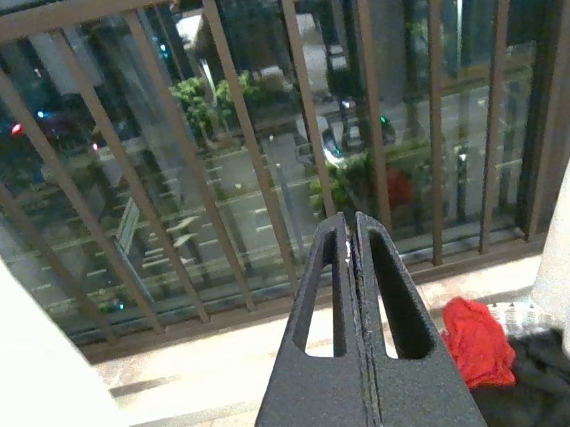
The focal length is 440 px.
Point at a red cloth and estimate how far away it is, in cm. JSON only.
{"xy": [474, 336], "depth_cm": 84.8}
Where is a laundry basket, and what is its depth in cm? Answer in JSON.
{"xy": [522, 319], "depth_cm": 96.3}
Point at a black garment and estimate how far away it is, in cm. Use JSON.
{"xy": [531, 409], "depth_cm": 83.8}
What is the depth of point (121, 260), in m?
1.040
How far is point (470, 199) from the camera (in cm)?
107.5
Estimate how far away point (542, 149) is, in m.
0.974
